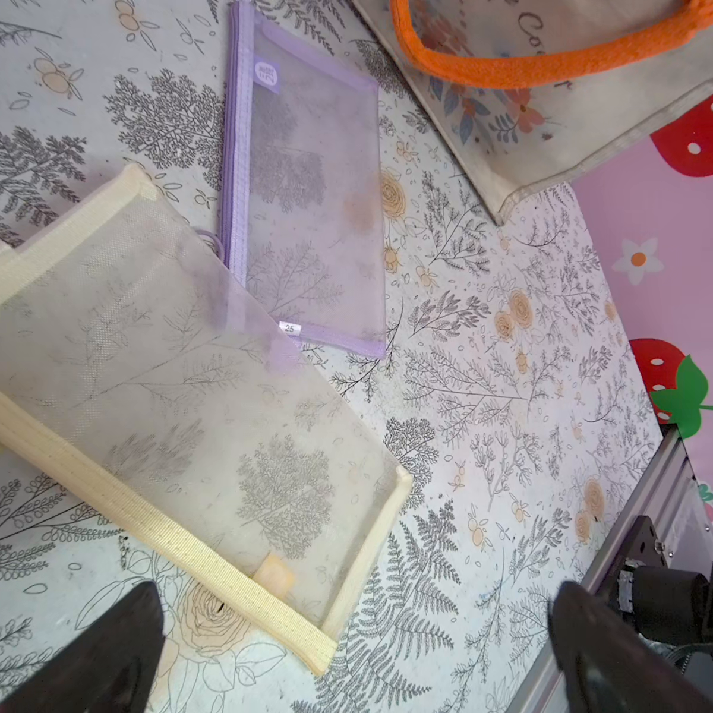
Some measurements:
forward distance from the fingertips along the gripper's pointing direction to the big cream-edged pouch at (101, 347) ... 4 in
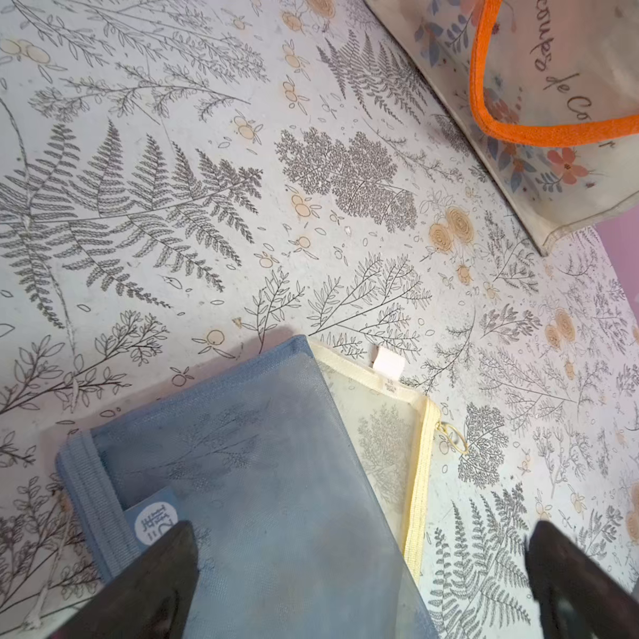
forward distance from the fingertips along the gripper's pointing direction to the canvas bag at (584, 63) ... 10 in
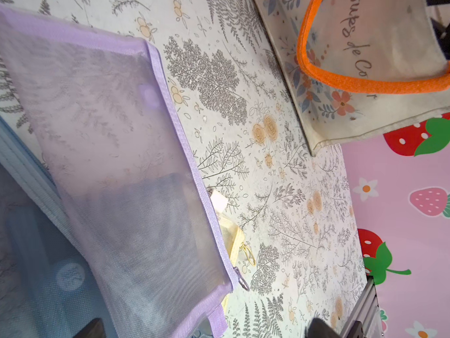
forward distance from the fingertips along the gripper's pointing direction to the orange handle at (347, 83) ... 10 in
